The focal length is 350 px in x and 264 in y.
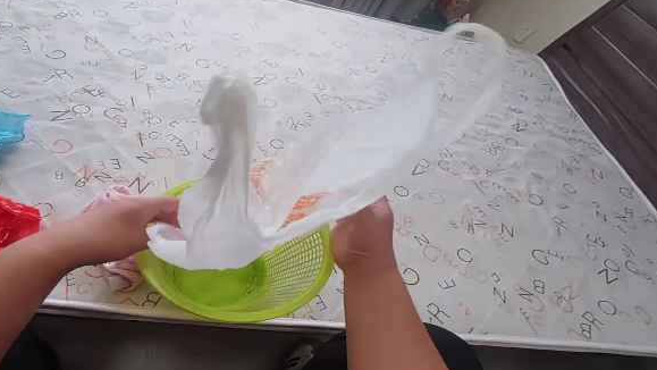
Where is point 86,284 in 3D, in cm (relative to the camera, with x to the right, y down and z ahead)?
(-38.8, 21.4, 49.0)

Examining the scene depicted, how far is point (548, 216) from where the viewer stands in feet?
3.617

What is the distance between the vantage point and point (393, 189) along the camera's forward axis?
0.929 meters

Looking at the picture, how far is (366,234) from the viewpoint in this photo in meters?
0.387

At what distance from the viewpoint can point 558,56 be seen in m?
1.759

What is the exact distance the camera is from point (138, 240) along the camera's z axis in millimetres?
287

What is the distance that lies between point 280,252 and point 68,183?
444 millimetres

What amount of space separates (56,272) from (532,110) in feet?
5.302

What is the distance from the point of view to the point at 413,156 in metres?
1.059

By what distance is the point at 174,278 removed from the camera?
1.828ft

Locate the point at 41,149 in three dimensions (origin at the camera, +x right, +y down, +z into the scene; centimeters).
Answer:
(-57.4, -9.8, 60.3)

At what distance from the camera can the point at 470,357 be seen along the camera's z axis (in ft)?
1.472

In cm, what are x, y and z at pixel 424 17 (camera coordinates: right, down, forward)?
(51.2, -125.9, 224.2)

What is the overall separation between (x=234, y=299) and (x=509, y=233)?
734mm

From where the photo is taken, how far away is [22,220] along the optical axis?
459mm
